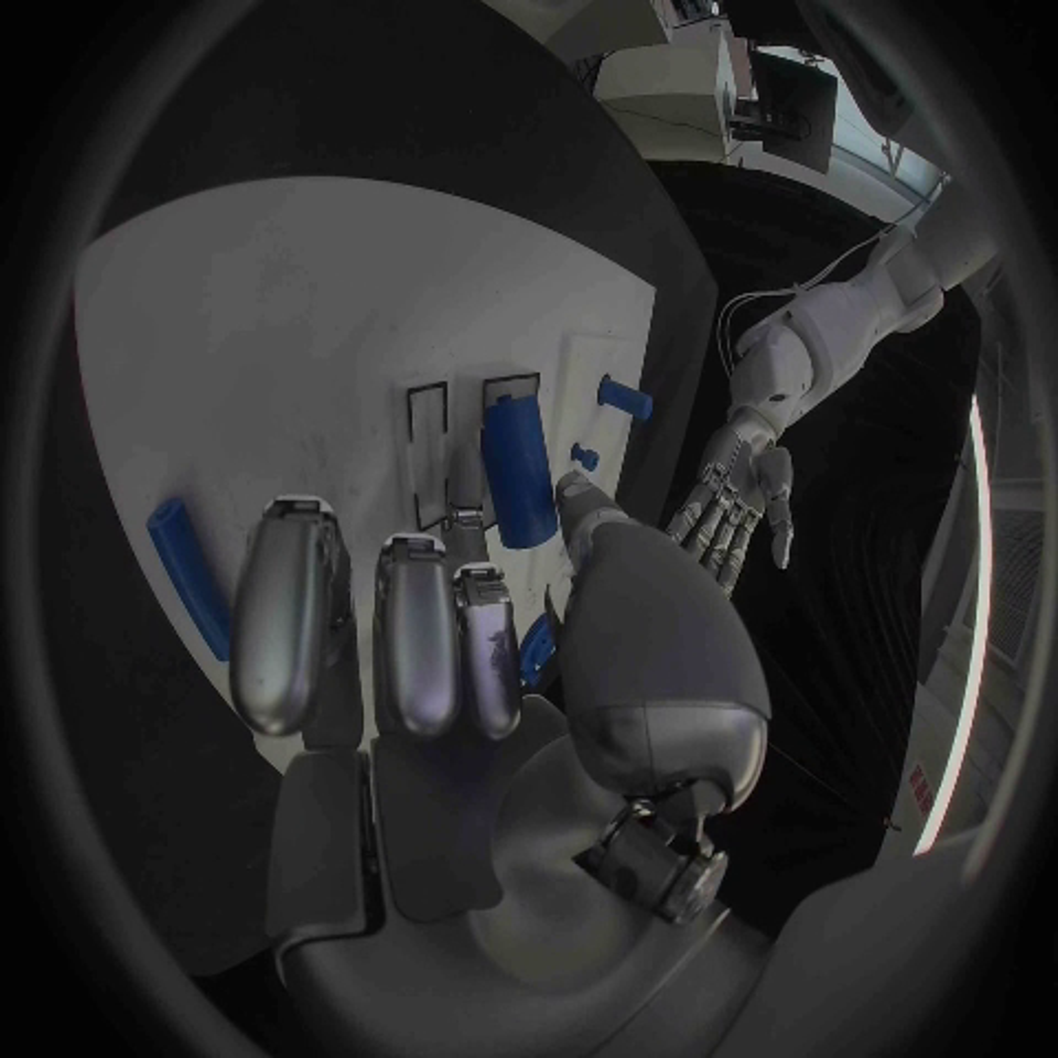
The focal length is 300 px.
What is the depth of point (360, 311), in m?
0.09
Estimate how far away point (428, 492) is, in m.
0.13
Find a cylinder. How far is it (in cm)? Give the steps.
Position in the image: (512, 439)
Edge pixels: (488, 477), (547, 467)
Span in pixels = √((547 − 488)² + (477 − 467)²) = 60 px
True span ≈ 2.8 cm
Distance = focal length × true span / span in pixels = 300 × 2.8 / 60 = 14.0 cm
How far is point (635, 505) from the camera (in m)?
0.47
